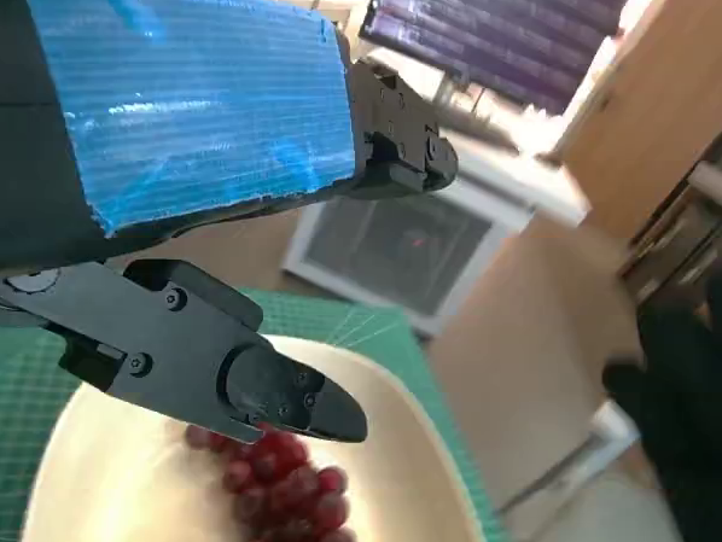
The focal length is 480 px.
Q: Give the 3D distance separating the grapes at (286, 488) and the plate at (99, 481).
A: 3.9 inches
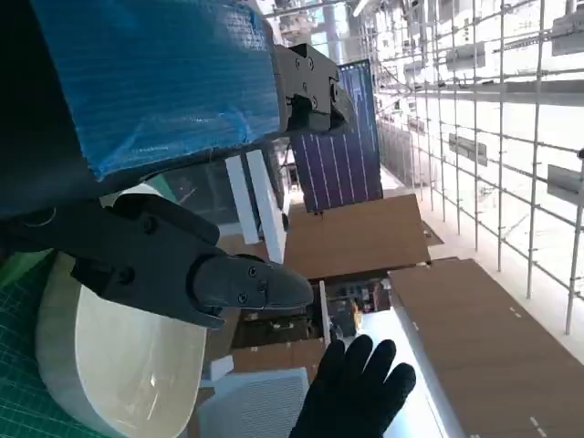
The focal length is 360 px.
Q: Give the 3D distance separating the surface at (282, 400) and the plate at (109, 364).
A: 30.9 inches
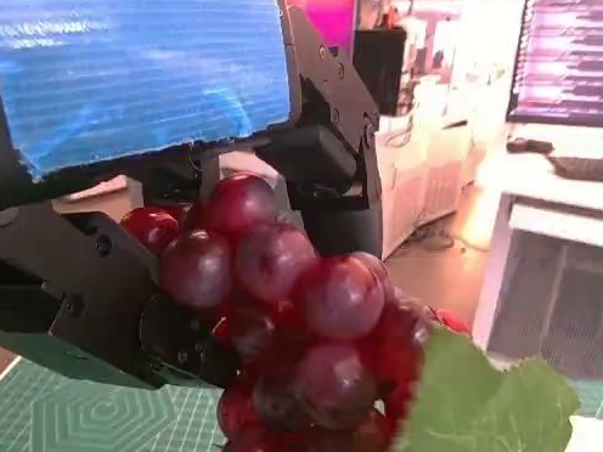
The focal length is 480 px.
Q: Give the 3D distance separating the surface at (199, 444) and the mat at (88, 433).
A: 3.2 inches
